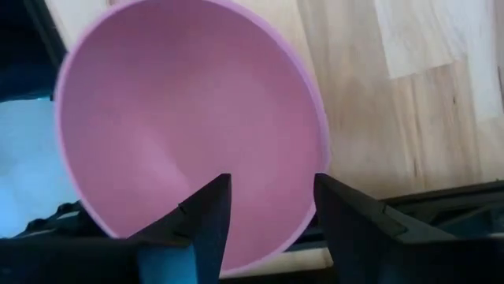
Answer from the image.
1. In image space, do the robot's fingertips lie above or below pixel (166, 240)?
above
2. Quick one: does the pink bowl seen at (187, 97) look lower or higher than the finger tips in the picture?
higher
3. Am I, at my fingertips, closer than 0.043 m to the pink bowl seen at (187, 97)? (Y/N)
N
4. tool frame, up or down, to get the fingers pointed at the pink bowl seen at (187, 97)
up
